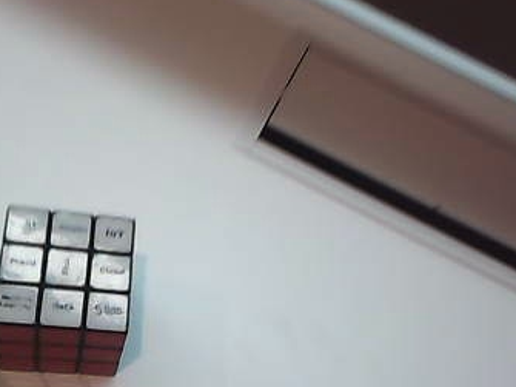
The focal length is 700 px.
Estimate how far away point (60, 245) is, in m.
0.307
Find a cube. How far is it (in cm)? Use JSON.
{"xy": [62, 296], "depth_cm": 29.7}
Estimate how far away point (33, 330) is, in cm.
29.3
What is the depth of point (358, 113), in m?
0.464
